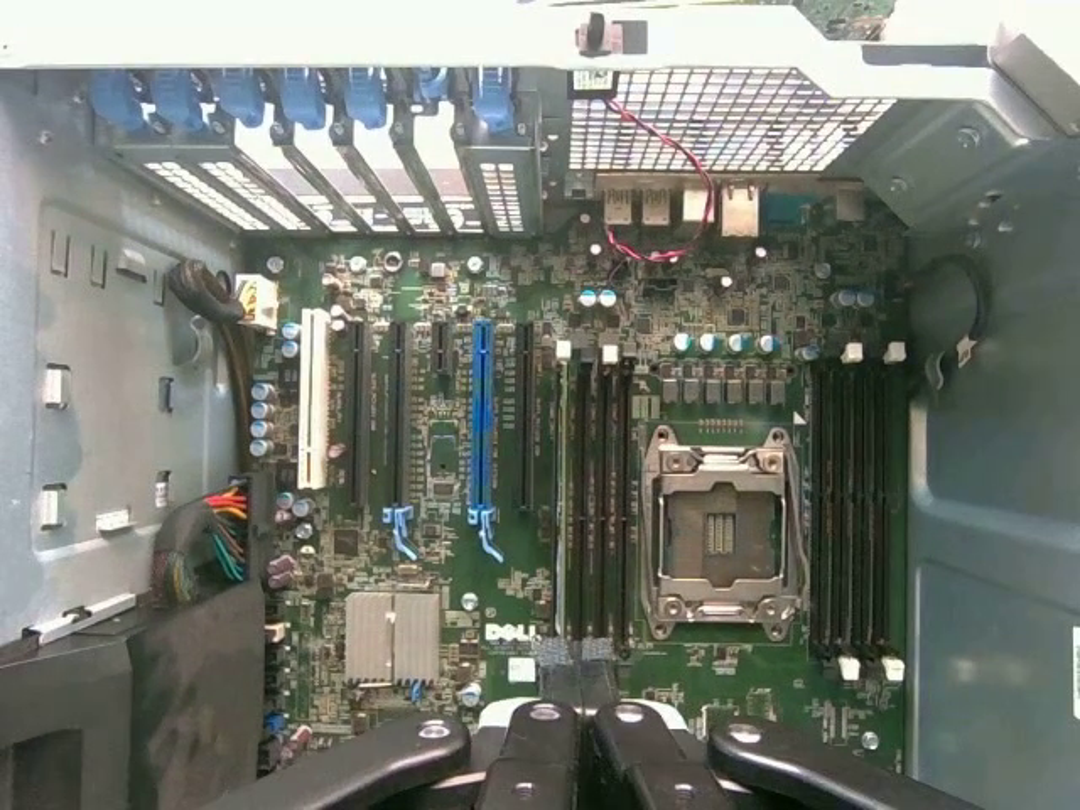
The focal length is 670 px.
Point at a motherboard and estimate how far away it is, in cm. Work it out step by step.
Pixel: (549, 451)
Opposite edges: (278, 493), (906, 482)
Apparent size = √((906 - 278)² + (493 - 482)²) = 628 px
Actual size ≈ 30.7 cm
Depth = focal length · actual size / apparent size = 670 · 30.7 / 628 = 32.8 cm
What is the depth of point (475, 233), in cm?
32.5
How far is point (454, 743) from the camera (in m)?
0.08
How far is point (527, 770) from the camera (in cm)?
7.8
